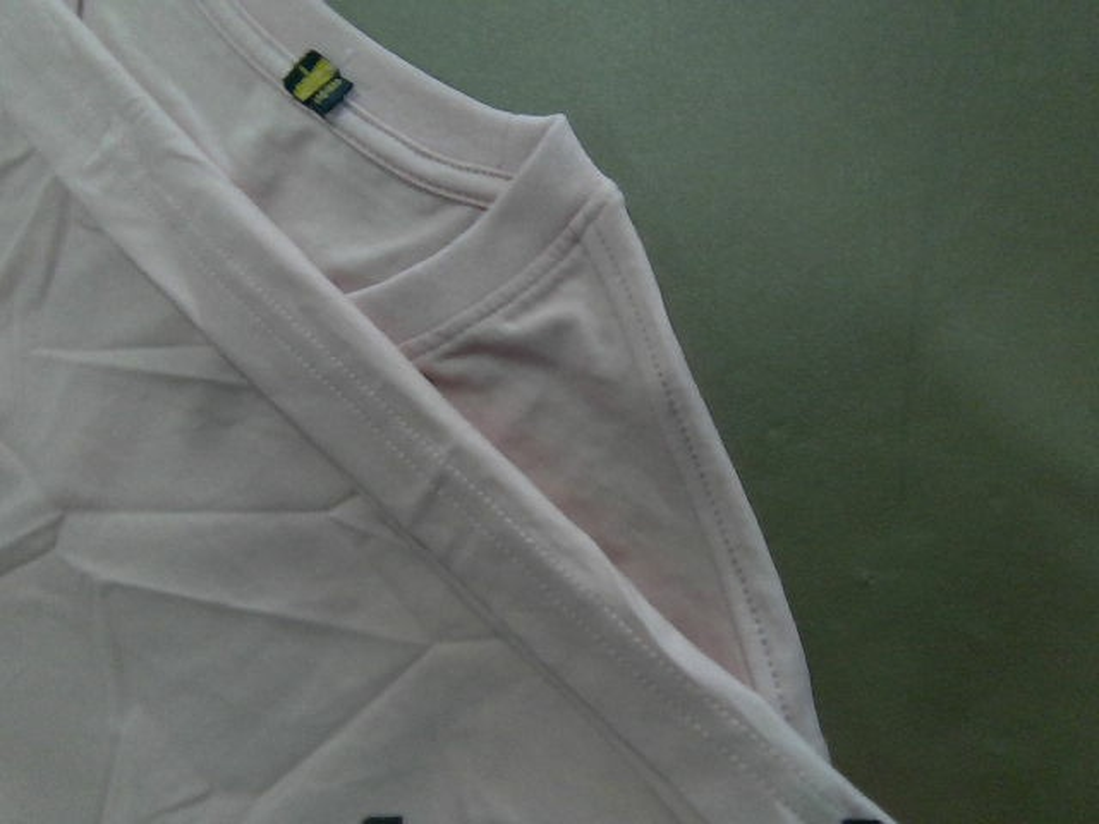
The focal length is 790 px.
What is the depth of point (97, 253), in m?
0.21
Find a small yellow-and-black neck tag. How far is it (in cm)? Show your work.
Pixel: (313, 81)
Endpoints: (302, 104), (332, 64)
Size in the image = sqrt((332 - 302)**2 + (104 - 64)**2) = 50 px
Real size ~ 1.3 cm
Depth = focal length * real size / size in the image = 790 * 1.3 / 50 = 20.5 cm
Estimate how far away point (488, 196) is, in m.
0.19
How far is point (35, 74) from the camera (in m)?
0.22
